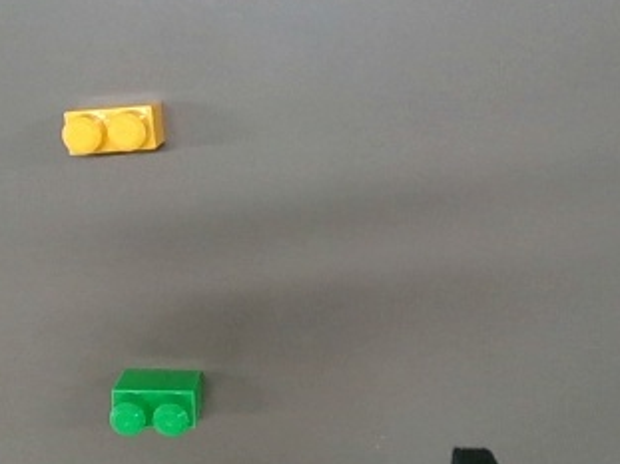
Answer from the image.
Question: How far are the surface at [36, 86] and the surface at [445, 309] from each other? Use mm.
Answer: 354

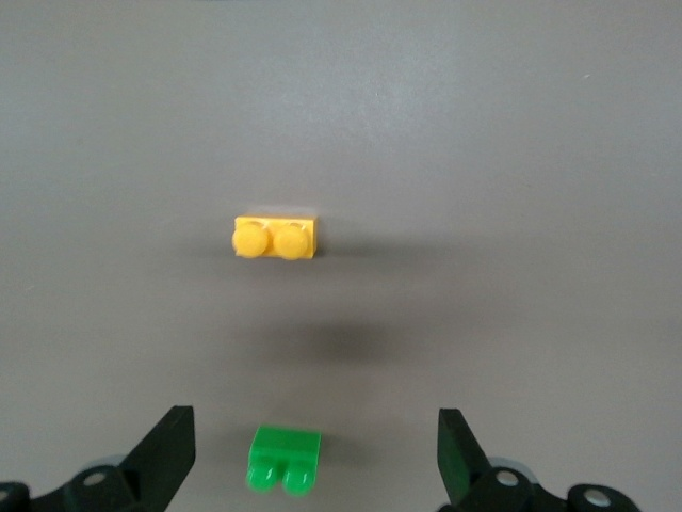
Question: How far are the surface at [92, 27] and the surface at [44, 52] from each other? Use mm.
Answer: 46

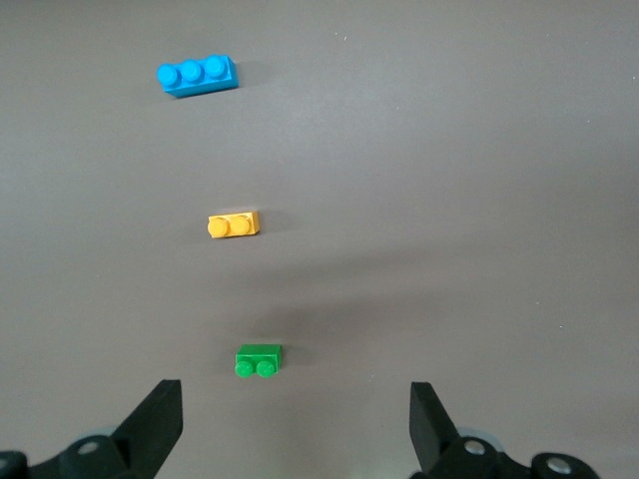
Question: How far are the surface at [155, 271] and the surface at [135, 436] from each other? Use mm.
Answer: 524

